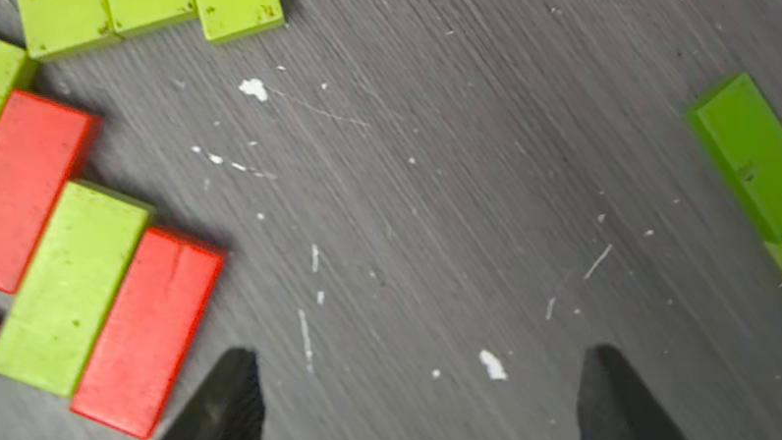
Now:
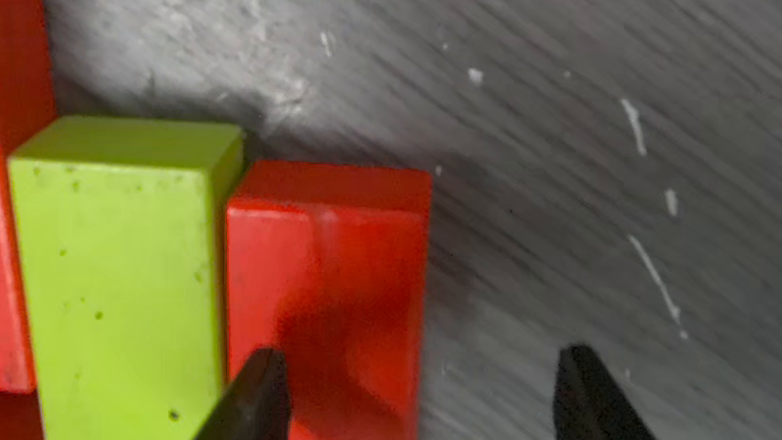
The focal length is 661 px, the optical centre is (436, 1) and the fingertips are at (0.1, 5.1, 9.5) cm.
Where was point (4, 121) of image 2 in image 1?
[70, 167]
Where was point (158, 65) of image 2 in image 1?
[133, 170]
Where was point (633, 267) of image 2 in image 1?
[296, 324]
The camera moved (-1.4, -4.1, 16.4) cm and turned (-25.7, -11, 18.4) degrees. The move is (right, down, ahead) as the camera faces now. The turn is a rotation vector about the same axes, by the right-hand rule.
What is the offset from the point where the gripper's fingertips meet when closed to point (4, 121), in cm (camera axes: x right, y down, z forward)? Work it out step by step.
In image 1: (70, 167)
Lens distortion: small
With the camera's turn undone = (70, 167) rotated by (25.7, 11, -18.4) degrees = (249, -55)
Shift in x = 249 − 4 = 245 px
Pixels from centre = 249 − 436 = -187 px
Depth = (focal length × move right − pixels from centre × move ahead) ÷ shift = (661 × (-1.4) − (-187) × 16.4) ÷ 245 = (-925.4 − (-3066.8)) ÷ 245 = 2141.4 ÷ 245 = 8.7 cm
Right of the camera = (x − centre x) × depth ÷ focal length = (4 − 436) × 8.7 ÷ 661 = -5.7 cm
Down from the camera = (y − centre y) × depth ÷ focal length = (121 − 1) × 8.7 ÷ 661 = 1.6 cm
From the fingertips = (right, down, depth) − fingertips = (-5.7, 1.6, 8.7) − (0.1, 5.1, 9.5) = (-5.8, -3.5, -0.8) cm
Is that point where the fingertips would close? no
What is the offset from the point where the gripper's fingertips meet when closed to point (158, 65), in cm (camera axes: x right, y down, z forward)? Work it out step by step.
In image 1: (133, 170)
Lens distortion: small, but non-square pixels can throw off triangulation
Depth ≈ 10.1 cm
Right of the camera = (x − centre x) × depth ÷ focal length = (158 − 436) × 10.1 ÷ 661 = -4.2 cm
Down from the camera = (y − centre y) × depth ÷ focal length = (65 − 1) × 10.1 ÷ 661 = 1.0 cm
From the fingertips = (right, down, depth) − fingertips = (-4.2, 1.0, 10.1) − (0.1, 5.1, 9.5) = (-4.3, -4.1, 0.6) cm
Is that point where the fingertips would close? no
